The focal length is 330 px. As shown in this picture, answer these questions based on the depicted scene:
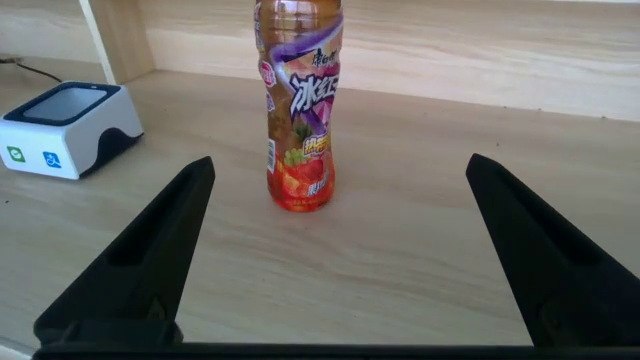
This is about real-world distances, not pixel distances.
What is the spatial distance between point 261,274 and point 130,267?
7.37 inches

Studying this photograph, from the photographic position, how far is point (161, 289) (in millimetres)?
78

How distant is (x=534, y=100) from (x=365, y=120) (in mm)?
254

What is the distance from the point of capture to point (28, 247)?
0.27m

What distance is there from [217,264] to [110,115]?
0.799ft

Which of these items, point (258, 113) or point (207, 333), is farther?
point (258, 113)

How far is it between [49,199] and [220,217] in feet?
0.59

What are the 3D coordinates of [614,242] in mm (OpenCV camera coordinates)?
(257, 54, 280)

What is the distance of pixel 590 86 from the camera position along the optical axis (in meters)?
0.45

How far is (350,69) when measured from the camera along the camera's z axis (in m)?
0.52

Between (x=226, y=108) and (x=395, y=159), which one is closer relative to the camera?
(x=395, y=159)

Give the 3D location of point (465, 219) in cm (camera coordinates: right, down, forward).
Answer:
(13.6, 3.7, 30.0)

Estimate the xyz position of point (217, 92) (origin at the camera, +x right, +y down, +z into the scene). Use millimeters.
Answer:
(-170, -147, 547)

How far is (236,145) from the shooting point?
406 millimetres

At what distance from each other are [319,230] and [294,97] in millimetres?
119

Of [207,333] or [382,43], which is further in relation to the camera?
[382,43]

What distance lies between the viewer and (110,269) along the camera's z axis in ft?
0.23

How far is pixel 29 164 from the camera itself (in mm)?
343

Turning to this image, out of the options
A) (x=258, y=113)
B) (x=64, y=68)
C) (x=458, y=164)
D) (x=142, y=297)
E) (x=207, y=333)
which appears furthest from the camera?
(x=64, y=68)

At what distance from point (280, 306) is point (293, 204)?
0.308 feet

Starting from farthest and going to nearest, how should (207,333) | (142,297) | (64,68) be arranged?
(64,68), (207,333), (142,297)

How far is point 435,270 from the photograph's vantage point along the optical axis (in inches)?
10.01

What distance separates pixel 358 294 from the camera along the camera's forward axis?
237 mm
